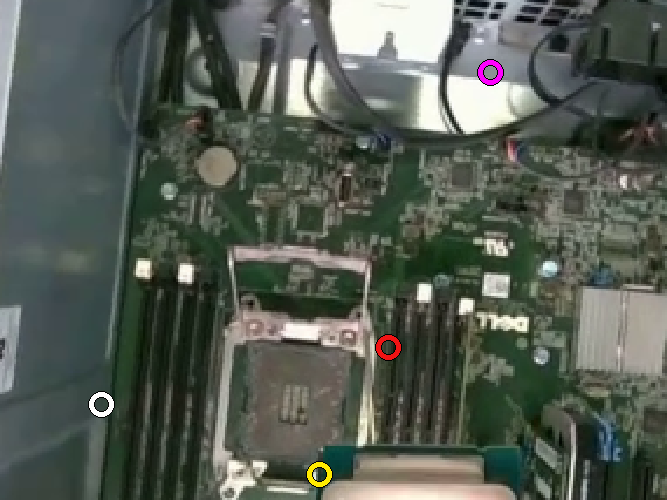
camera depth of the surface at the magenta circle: 37 cm.
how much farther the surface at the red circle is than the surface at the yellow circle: 20 cm.
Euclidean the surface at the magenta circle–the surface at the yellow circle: 28 cm.
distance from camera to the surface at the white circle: 35 cm.
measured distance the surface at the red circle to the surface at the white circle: 14 cm.
